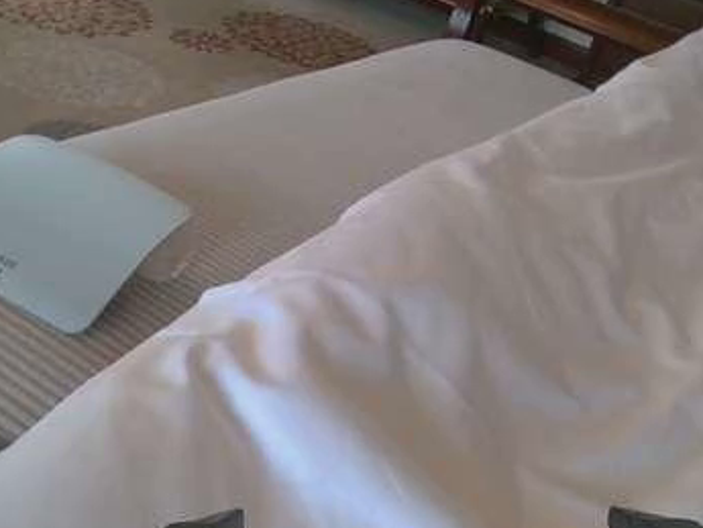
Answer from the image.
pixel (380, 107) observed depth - 121.0 centimeters
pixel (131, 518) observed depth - 25.9 centimeters
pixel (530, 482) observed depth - 36.2 centimeters
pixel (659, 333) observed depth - 48.6 centimeters
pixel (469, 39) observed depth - 172.0 centimeters
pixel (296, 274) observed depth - 39.5 centimeters
